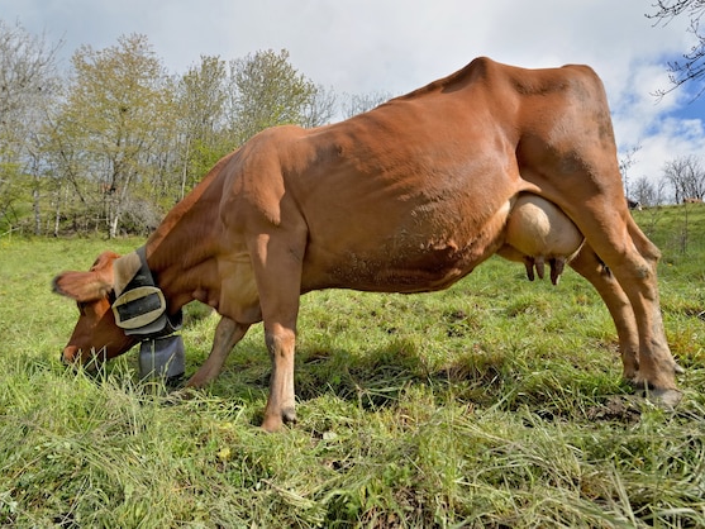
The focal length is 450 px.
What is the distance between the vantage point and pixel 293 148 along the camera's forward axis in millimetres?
3078

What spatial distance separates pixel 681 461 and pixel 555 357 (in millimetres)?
1647

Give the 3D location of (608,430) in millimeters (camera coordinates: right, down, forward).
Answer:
(1190, 774, 2047)

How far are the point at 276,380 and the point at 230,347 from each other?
1103 mm

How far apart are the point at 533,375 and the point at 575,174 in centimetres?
129

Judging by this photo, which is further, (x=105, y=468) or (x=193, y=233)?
(x=193, y=233)

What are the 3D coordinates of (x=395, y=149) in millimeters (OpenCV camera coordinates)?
(269, -712, 2762)

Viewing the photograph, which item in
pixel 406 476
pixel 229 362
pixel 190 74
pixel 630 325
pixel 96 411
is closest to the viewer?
pixel 406 476

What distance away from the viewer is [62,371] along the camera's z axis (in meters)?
3.44

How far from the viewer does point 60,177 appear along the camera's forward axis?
29834 millimetres

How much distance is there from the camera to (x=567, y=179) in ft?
8.97

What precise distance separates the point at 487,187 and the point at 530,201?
32cm

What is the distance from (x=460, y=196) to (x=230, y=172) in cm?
173

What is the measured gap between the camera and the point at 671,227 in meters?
13.9

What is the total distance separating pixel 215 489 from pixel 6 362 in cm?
267

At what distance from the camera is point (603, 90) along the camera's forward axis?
300 cm

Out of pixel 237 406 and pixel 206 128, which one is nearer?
pixel 237 406

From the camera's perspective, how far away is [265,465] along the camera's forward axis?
2.16 m

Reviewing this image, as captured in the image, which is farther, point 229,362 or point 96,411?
point 229,362

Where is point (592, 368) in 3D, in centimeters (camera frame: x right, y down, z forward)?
(170, 74, 312)

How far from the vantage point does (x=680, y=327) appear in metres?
3.64

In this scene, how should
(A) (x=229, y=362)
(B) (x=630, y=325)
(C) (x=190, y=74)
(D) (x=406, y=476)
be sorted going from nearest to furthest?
(D) (x=406, y=476) < (B) (x=630, y=325) < (A) (x=229, y=362) < (C) (x=190, y=74)

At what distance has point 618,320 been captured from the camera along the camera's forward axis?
313cm
